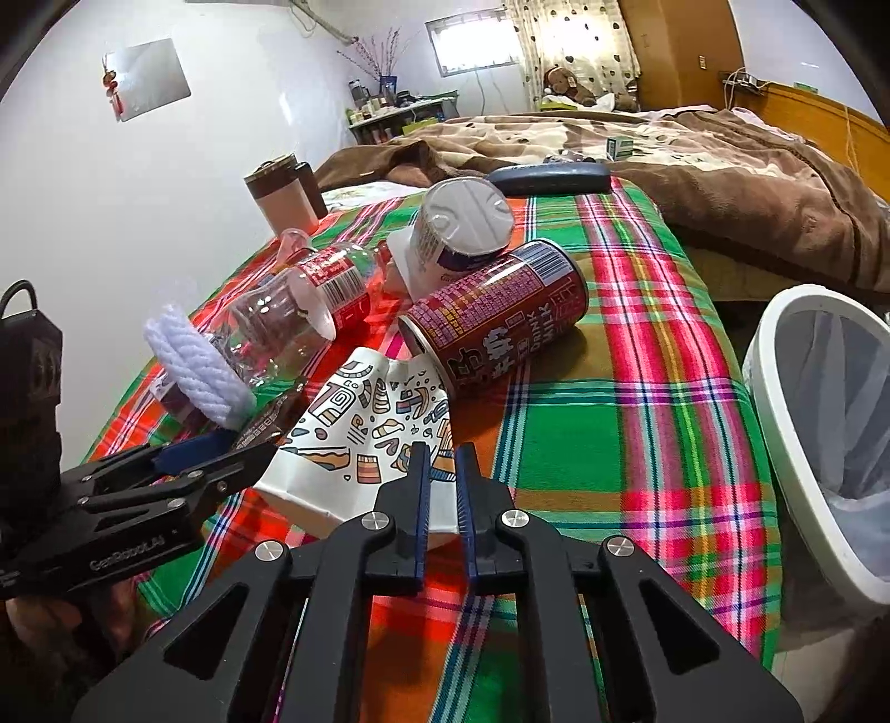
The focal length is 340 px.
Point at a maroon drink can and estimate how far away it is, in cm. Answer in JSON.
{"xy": [480, 325], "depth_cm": 14.2}
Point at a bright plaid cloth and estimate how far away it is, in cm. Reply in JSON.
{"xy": [662, 462], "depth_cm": 11.2}
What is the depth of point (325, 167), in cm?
87.4
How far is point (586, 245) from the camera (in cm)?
23.4
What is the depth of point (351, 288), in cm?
20.5
